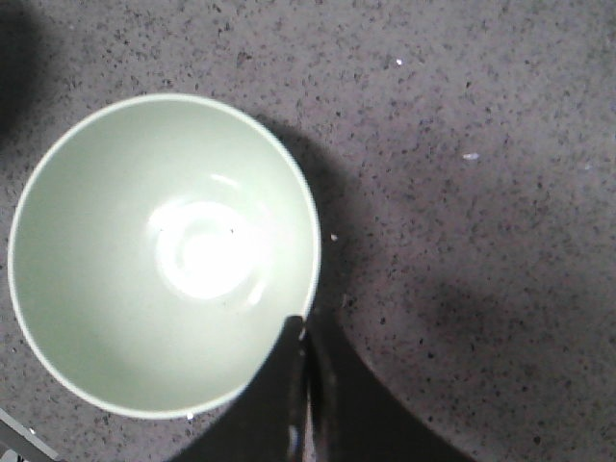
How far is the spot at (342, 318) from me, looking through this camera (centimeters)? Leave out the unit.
23.5
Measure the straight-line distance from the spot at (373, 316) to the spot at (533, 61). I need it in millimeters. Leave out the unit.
147
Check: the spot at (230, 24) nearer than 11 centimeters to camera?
no
